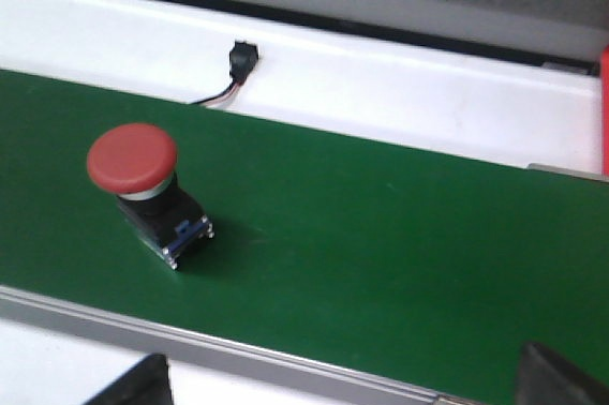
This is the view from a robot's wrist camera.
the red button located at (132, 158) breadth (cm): 3.6
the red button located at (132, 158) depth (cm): 22.4
